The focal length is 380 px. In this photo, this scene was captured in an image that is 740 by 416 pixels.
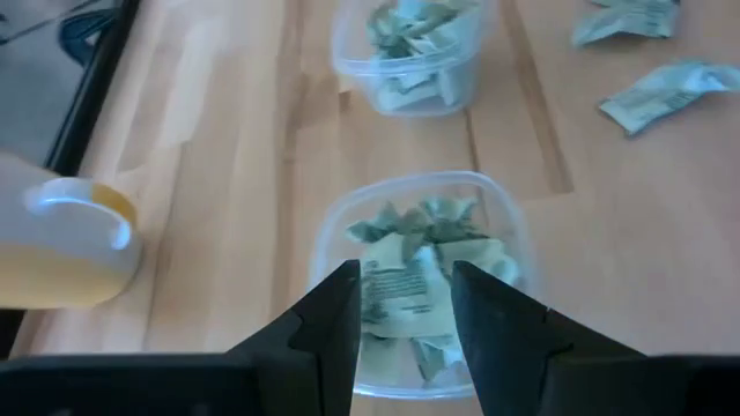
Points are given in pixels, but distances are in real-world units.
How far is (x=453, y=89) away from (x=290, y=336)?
0.597 feet

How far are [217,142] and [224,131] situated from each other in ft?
0.036

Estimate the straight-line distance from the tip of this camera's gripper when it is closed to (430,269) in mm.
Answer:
33

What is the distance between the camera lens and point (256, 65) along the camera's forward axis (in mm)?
324

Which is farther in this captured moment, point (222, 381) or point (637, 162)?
point (637, 162)

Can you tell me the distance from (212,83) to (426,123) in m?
0.214

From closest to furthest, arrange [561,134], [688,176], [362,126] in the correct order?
1. [688,176]
2. [561,134]
3. [362,126]

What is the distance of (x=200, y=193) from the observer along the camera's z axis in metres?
0.282

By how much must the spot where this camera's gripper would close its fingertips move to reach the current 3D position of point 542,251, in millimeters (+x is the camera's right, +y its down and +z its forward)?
(69, -1, 65)

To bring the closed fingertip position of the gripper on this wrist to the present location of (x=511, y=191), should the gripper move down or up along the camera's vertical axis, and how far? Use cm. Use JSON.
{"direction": "up", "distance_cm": 3.0}

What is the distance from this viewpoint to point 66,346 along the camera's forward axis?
0.264 meters

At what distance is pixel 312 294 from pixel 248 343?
22mm

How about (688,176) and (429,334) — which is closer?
(429,334)

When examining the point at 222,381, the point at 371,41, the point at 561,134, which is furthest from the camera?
the point at 371,41

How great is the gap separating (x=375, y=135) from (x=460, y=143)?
5.8cm

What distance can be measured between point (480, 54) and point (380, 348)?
0.605ft

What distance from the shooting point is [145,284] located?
264 millimetres

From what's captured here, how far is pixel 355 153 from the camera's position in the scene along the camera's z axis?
245 mm

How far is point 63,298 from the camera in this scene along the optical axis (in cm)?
23.9

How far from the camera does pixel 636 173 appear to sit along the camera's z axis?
0.174 metres

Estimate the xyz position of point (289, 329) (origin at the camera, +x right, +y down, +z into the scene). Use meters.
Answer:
(-0.015, 0.021, 0.066)

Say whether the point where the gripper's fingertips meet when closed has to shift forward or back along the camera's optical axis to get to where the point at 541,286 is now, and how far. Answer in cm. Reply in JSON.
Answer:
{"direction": "forward", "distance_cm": 5.9}

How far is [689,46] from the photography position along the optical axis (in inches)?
7.45

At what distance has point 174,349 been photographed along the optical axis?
0.229 m

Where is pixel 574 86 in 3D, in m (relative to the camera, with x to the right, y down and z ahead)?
(0.109, -0.069, 0.202)

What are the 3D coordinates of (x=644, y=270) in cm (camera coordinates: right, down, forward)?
(11.5, 2.5, 15.8)

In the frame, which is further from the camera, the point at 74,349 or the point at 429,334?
the point at 74,349
